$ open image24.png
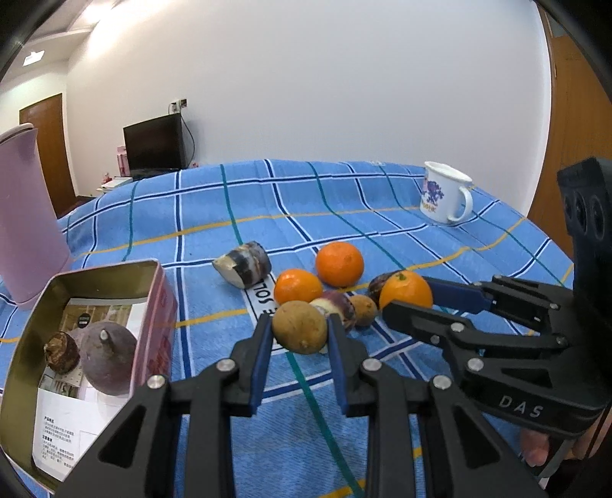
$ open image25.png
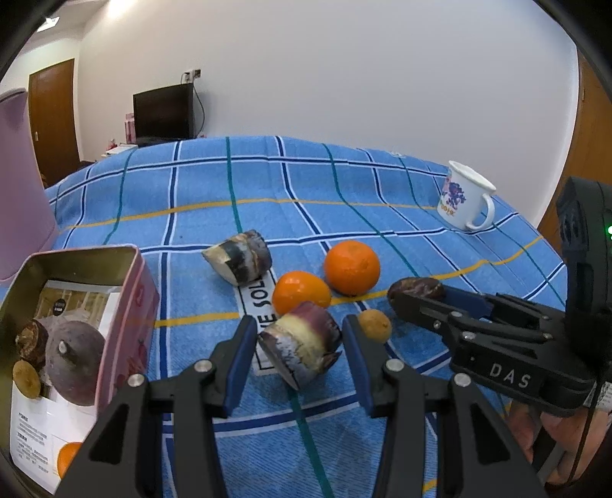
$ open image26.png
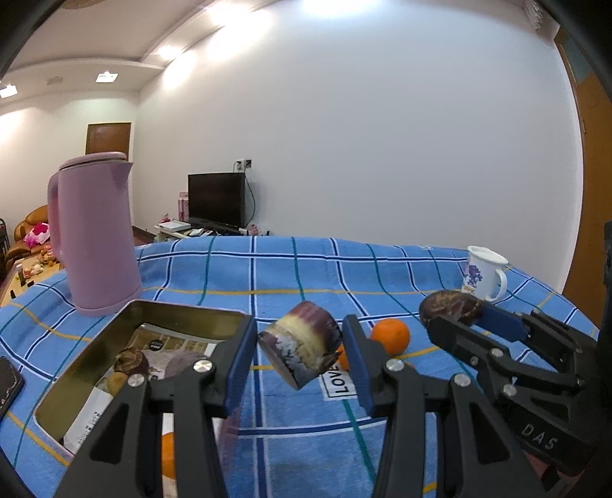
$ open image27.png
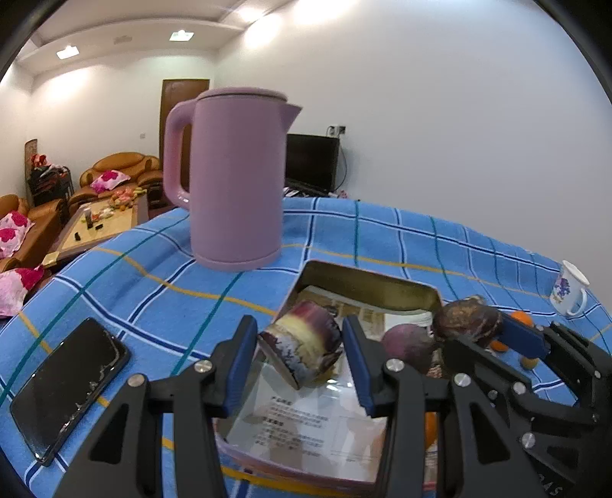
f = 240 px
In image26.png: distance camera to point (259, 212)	1.839 m
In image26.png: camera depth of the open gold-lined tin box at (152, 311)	0.234 m
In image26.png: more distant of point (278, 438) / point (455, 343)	point (278, 438)
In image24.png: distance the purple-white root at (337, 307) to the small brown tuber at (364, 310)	0.030 m
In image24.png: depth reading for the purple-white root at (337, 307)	0.162 m
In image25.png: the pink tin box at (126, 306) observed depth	0.108 m
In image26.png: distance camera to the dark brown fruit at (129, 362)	0.164 m
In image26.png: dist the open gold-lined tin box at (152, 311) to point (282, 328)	0.208 m
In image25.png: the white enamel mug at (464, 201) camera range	0.306 m
